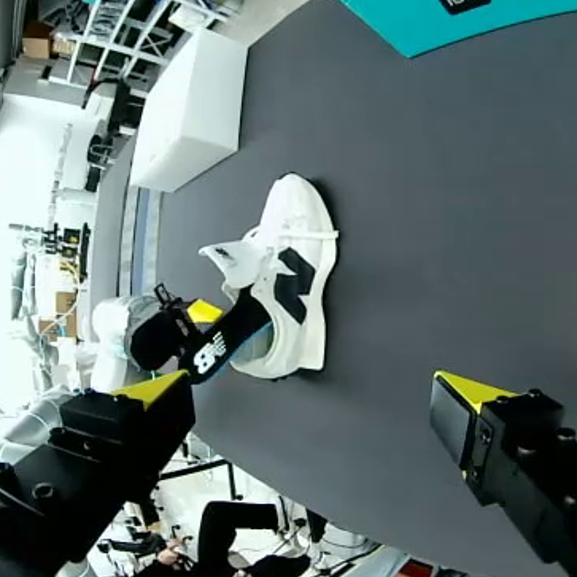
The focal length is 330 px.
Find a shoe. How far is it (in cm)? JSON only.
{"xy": [283, 261], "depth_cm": 43.3}
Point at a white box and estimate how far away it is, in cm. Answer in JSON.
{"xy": [188, 131], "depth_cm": 59.1}
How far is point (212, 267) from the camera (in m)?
0.713
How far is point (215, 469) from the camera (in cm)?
220.3
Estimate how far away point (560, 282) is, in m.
0.256
